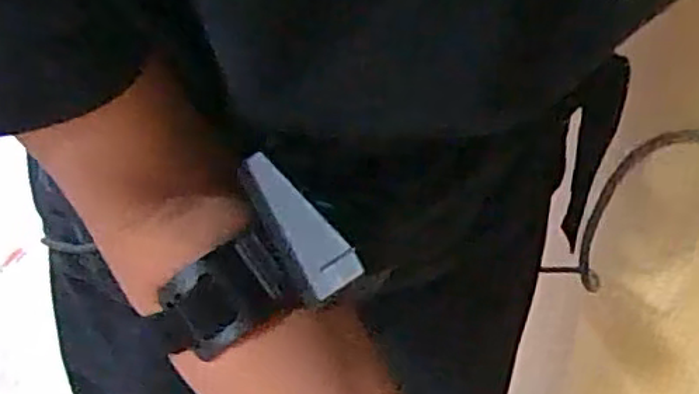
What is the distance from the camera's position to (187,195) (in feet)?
1.066

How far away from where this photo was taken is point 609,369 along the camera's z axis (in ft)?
2.136

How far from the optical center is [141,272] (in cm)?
31.5

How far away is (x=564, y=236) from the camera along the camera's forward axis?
569mm

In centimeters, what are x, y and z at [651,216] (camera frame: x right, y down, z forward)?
(20.0, 1.7, 56.6)

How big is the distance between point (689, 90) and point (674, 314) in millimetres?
156

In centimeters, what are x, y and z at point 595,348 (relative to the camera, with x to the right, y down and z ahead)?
(19.7, 12.7, 66.4)

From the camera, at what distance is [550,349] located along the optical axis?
72.1 cm

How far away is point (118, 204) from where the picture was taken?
0.304m

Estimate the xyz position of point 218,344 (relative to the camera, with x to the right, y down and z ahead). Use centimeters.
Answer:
(-5.4, 6.0, 30.8)

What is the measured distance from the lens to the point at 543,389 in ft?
2.465

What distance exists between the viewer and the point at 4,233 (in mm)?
1643

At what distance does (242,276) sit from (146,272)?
4.0 centimetres

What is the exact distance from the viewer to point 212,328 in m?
0.306
